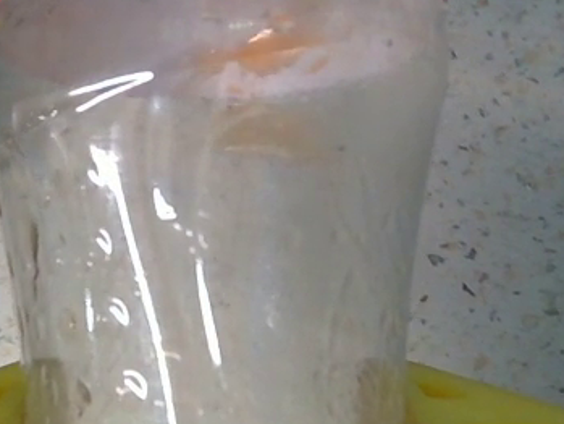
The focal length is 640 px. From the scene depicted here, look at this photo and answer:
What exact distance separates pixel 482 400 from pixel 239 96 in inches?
1.84

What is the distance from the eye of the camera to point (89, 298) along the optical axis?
0.067 meters

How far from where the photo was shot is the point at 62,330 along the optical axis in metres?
0.070

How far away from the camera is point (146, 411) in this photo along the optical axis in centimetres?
6.6

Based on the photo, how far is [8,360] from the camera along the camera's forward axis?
230 mm

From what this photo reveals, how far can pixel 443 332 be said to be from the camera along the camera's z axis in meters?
0.185

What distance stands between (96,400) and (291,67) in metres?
0.042

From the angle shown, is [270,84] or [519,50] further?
[519,50]

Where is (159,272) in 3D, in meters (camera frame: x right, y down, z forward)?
(-0.013, 0.006, 0.066)

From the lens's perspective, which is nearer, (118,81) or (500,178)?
(118,81)

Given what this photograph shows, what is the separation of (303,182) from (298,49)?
0.048 ft

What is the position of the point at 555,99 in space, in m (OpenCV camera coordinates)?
(0.078, -0.033, 0.190)

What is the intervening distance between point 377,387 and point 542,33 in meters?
0.156

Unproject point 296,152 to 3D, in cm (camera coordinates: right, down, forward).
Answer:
(0.1, -0.7, 7.0)

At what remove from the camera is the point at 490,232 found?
187 millimetres

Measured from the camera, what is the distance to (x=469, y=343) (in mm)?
182

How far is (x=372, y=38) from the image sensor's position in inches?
2.87

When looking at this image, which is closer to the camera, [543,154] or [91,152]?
[91,152]

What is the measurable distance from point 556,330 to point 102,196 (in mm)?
146

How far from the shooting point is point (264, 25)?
68 millimetres

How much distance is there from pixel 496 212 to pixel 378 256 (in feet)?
0.402
